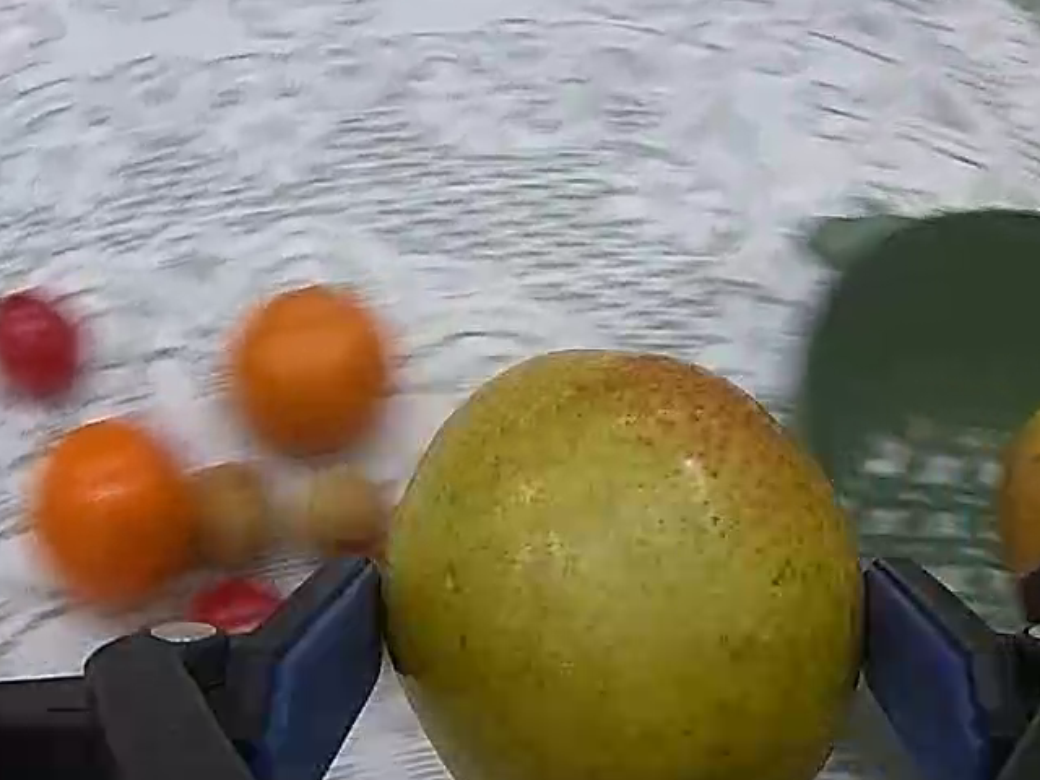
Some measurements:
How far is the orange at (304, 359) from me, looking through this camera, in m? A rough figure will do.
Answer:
That's 0.31 metres.
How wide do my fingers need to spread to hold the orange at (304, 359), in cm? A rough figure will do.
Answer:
Probably around 4 centimetres.
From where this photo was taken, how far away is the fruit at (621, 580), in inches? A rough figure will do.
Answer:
About 5 inches.
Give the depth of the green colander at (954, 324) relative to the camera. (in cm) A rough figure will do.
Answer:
I'd say 36 centimetres.
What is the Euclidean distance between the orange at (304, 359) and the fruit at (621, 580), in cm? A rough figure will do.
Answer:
21 centimetres or so.
